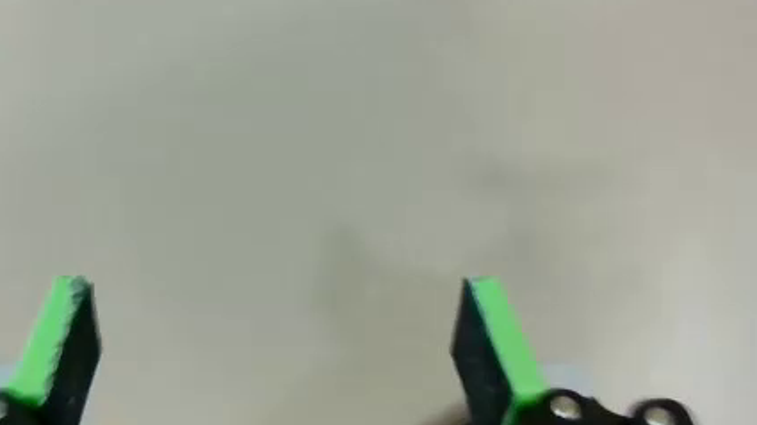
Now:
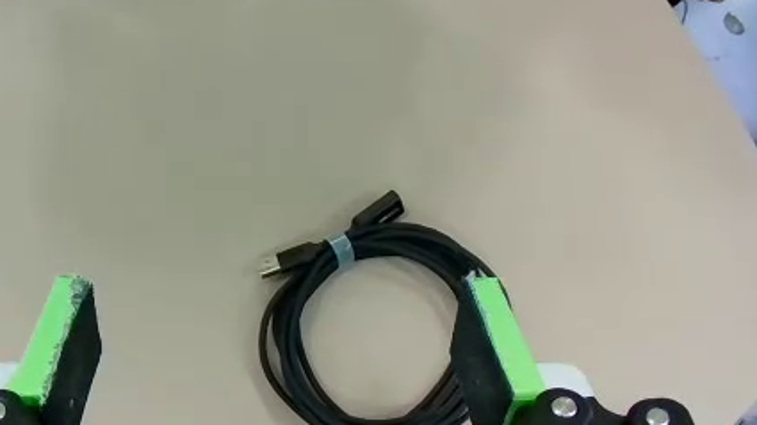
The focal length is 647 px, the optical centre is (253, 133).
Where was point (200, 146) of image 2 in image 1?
[300, 346]
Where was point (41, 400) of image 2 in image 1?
on the gripper
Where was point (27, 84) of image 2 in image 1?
[103, 241]
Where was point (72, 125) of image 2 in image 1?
[157, 302]
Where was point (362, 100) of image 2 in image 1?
hidden
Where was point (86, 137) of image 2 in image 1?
[173, 319]
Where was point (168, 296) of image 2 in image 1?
out of view
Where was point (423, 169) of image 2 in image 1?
hidden
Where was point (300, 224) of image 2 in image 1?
out of view
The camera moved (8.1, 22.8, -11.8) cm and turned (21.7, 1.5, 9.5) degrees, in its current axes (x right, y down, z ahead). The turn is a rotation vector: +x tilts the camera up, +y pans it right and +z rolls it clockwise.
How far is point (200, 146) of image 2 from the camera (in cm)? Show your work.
In image 1: (300, 346)
Lens distortion: too large to triangulate
Depth by eye ≈ 40.2 cm
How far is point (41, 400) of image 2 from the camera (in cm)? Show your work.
In image 1: it moves with the camera, so can't triangulate
Depth by eye ≈ 10.0 cm
